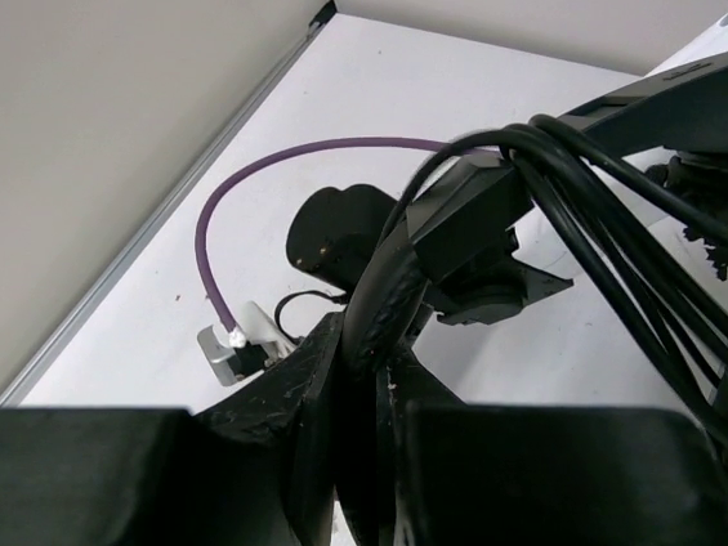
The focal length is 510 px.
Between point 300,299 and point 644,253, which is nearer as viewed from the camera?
point 644,253

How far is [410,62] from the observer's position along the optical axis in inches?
30.15

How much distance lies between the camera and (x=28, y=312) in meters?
0.674

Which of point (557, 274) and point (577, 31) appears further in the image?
point (577, 31)

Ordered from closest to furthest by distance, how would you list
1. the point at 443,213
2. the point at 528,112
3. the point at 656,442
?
the point at 656,442 → the point at 443,213 → the point at 528,112

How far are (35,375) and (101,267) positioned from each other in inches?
6.51

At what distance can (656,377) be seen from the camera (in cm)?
48.1

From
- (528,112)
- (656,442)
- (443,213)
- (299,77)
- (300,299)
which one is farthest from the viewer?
(299,77)

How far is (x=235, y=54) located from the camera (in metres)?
0.776

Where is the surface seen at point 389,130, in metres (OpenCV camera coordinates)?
(0.037, -0.201, 0.713)

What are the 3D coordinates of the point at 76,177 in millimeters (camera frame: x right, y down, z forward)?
(-366, -122, 652)

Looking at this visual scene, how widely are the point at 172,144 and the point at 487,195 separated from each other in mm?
740

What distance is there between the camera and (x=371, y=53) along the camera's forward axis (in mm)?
797

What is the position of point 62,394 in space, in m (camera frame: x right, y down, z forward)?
(-0.381, 0.154, 0.648)

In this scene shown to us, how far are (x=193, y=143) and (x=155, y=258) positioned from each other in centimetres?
19.3

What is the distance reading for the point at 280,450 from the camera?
2.42 inches

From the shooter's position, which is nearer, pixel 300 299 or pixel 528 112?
pixel 300 299

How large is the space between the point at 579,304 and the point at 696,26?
35.7 centimetres

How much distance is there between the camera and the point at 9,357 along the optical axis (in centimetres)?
67.9

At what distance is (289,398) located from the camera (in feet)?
0.294

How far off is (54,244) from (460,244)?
70.5 cm

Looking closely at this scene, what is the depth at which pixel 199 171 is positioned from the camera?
77.3cm

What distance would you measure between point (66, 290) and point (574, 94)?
0.740 m
